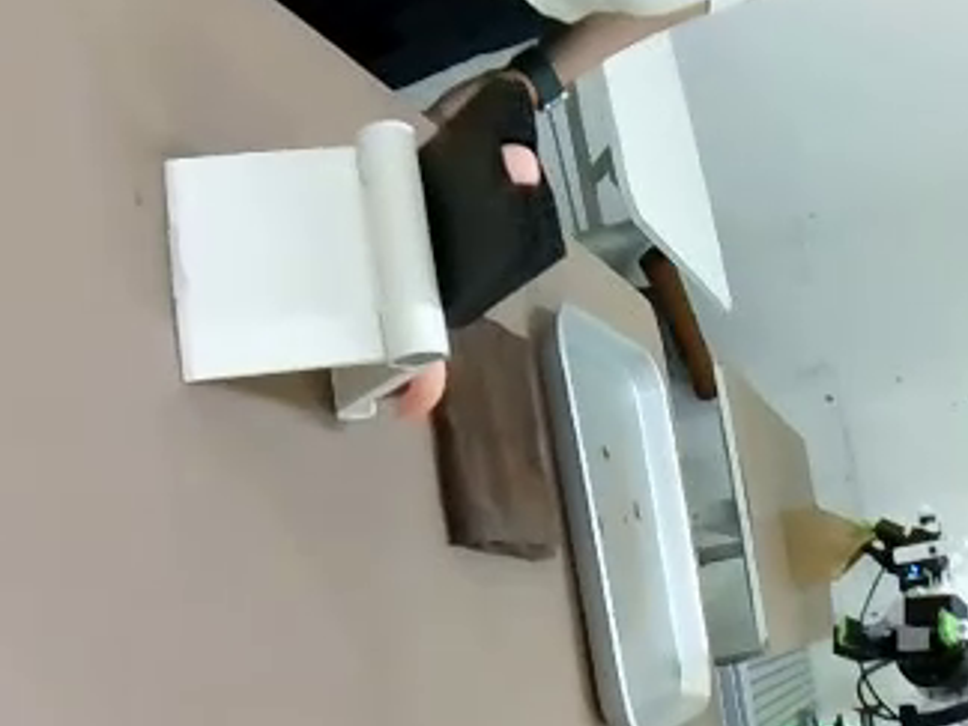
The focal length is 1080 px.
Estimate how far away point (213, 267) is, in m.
0.445
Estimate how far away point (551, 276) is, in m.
0.920
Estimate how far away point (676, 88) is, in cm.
182.6
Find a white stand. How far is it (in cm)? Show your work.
Location: (303, 249)
Edge pixels: (174, 302), (431, 261)
Apparent size = sqrt((431 - 174)^2 + (302 - 261)^2) = 260 px
Actual size ≈ 11.1 cm
Depth = focal length * actual size / apparent size = 1080 * 11.1 / 260 = 46.1 cm
